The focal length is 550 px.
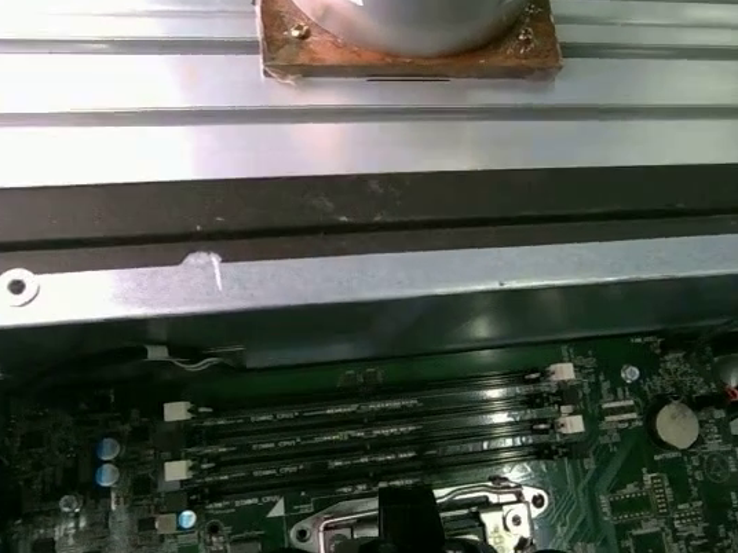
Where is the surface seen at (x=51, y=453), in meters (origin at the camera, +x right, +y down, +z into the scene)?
(-0.117, 0.065, 0.198)

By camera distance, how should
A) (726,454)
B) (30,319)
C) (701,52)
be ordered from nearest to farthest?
(30,319) → (726,454) → (701,52)

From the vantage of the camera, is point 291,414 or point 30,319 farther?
point 291,414

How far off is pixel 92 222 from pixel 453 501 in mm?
181

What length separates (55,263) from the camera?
0.233ft

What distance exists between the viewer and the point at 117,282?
7.2cm

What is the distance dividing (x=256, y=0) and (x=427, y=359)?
0.198m

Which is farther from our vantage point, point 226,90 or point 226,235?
point 226,90

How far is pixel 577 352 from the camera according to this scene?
0.236m

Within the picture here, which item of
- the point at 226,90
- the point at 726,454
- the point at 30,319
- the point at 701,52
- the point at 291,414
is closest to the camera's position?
the point at 30,319

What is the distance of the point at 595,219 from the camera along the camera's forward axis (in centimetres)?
8.3

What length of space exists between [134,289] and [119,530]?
0.535ft

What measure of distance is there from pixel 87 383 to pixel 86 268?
0.147 meters

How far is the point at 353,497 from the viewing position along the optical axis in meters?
0.206

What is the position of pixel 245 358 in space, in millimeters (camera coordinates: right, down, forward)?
(-45, 30, 202)

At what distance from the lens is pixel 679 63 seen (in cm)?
31.3

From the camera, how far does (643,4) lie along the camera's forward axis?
12.61 inches

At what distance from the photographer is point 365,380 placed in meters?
0.219

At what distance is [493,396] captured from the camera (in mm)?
223

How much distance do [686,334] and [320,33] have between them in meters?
0.223

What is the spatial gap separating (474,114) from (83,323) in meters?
0.251

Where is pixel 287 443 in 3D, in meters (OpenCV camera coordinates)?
(-0.031, 0.064, 0.208)

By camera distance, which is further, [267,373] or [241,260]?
[267,373]
